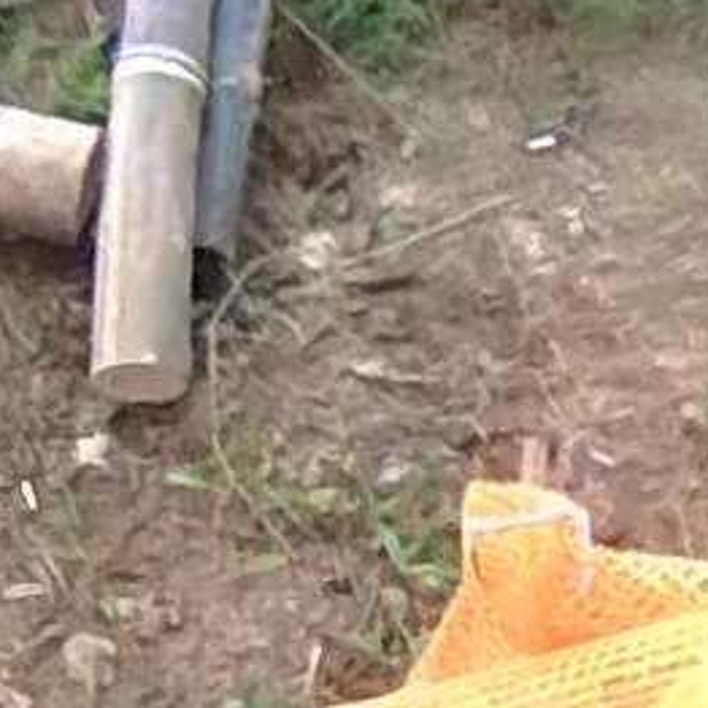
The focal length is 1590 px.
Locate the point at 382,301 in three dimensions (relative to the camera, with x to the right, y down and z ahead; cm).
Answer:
(1.8, -3.3, 100.7)

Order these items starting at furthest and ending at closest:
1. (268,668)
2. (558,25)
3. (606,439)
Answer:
(558,25) → (606,439) → (268,668)

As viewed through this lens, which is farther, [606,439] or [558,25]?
[558,25]

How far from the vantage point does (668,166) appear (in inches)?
42.53

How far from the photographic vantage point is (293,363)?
965 millimetres

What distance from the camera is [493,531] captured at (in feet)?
1.787

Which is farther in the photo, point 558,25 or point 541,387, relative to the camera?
point 558,25

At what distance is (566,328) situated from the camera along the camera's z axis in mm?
1009

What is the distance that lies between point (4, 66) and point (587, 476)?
484 millimetres

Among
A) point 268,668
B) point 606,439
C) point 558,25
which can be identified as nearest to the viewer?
point 268,668

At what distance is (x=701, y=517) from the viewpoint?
0.918m

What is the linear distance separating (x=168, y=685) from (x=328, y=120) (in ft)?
1.364

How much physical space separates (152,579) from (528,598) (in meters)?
0.370

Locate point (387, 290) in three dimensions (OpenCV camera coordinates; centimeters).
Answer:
(2.1, -4.0, 101.1)

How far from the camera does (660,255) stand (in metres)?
1.039

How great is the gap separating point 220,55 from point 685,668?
2.046ft

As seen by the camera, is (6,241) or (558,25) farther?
(558,25)

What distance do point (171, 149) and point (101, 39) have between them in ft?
0.549

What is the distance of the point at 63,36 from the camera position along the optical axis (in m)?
1.091

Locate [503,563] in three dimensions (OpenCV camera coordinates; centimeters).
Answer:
(5.1, 7.2, 55.0)

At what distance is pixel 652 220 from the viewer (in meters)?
1.054

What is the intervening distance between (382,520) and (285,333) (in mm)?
142

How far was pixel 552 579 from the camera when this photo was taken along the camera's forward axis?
54.7 cm
